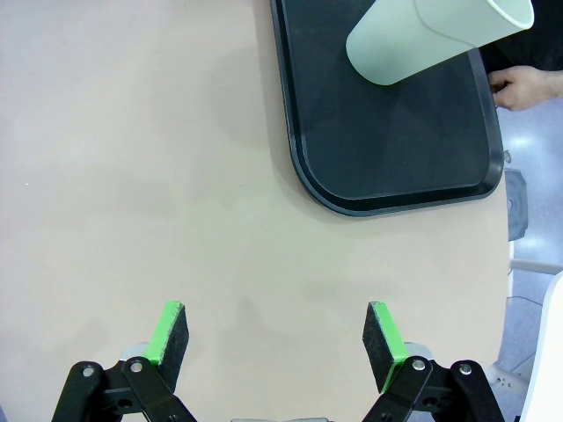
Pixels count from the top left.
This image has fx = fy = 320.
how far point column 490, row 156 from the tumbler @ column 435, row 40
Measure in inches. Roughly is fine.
8

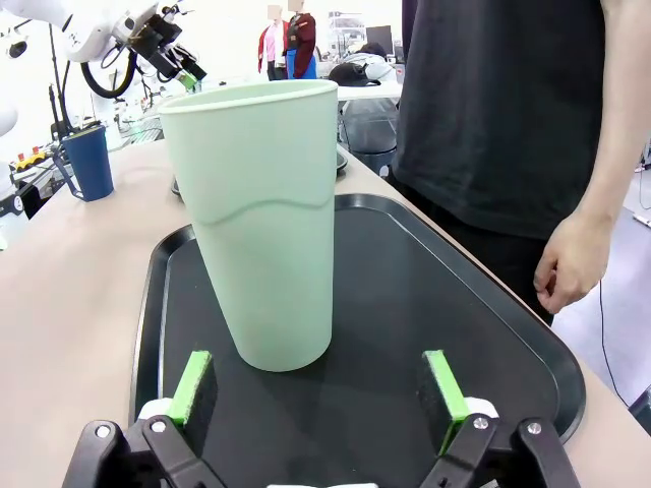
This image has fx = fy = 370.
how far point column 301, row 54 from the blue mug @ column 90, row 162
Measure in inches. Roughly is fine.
133

